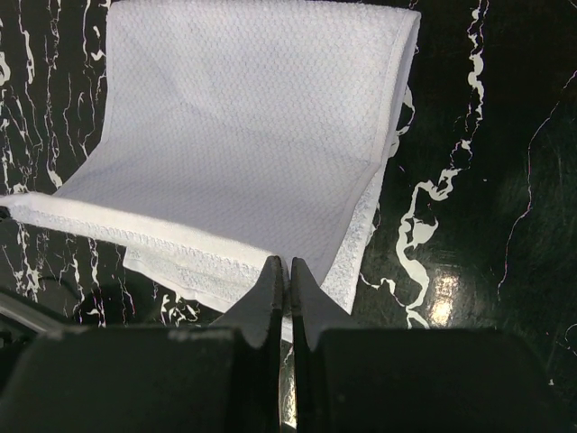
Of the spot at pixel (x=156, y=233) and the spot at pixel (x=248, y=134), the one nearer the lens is the spot at pixel (x=156, y=233).
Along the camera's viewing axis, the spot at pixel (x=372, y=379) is 3 centimeters out.
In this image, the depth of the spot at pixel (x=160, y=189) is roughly 24 centimeters.
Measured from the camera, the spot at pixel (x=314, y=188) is 22 centimeters away.
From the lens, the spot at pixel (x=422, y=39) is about 21 centimeters away.
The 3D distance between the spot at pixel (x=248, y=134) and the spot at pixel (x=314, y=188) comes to 7 centimeters.
